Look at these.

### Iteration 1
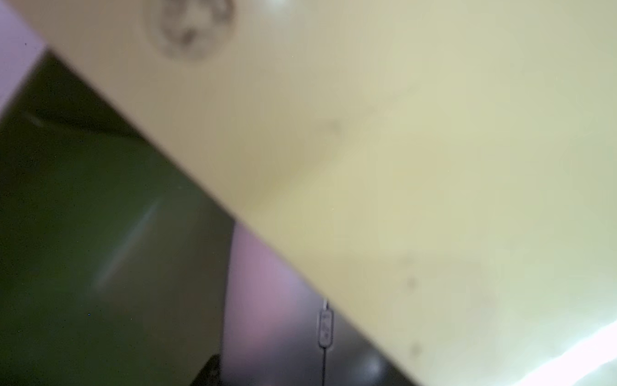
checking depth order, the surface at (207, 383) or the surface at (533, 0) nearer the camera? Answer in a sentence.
Comparing how far the surface at (207, 383) and the surface at (533, 0) are from the camera, the nearer is the surface at (533, 0).
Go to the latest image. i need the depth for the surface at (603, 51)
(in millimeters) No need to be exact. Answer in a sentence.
The camera sees the surface at (603, 51) at a depth of 43 mm.

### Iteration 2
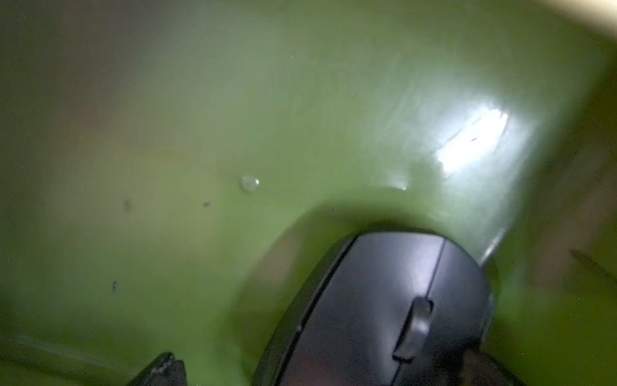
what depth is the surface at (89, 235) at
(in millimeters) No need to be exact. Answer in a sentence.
Judging by eye, the surface at (89, 235) is 97 mm from the camera.

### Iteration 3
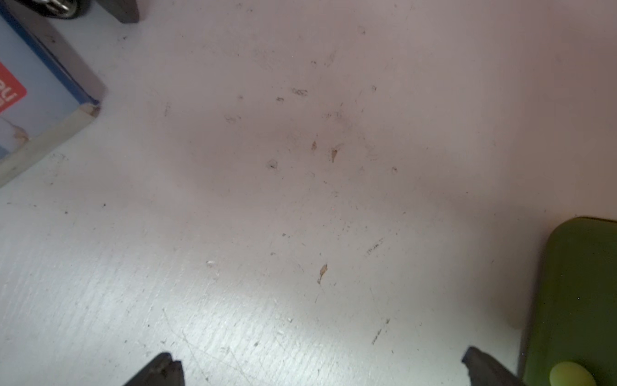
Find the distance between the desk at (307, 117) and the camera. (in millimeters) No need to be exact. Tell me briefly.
The desk at (307, 117) sits 162 mm from the camera.
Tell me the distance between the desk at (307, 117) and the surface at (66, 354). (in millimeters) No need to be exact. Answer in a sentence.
Going straight from the desk at (307, 117) to the surface at (66, 354) covers 152 mm.
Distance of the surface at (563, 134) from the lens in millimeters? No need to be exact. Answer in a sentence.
The estimated depth of the surface at (563, 134) from the camera is 222 mm.
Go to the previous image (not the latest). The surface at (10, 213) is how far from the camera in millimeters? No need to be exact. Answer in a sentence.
The camera sees the surface at (10, 213) at a depth of 93 mm.
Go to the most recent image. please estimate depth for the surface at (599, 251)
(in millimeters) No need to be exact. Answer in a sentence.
Along the camera's viewing axis, the surface at (599, 251) is 196 mm out.
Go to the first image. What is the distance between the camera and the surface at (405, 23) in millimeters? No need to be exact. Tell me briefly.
The camera depth at the surface at (405, 23) is 46 mm.
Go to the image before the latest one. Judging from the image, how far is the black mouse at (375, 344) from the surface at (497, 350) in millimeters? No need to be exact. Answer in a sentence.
The distance separating the black mouse at (375, 344) and the surface at (497, 350) is roughly 46 mm.
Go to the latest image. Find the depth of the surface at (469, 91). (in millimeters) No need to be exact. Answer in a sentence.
Along the camera's viewing axis, the surface at (469, 91) is 192 mm out.
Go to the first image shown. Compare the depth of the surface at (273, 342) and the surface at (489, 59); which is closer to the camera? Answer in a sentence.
Comparing the surface at (273, 342) with the surface at (489, 59), the nearer to the camera is the surface at (489, 59).
